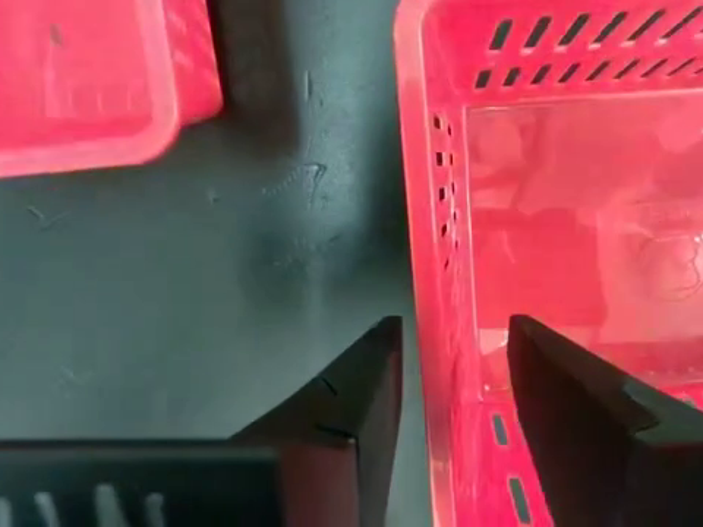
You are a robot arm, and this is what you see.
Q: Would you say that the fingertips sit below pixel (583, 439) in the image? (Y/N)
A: N
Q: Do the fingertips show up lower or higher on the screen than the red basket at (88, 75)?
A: lower
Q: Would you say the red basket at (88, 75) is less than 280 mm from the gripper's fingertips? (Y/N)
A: Y
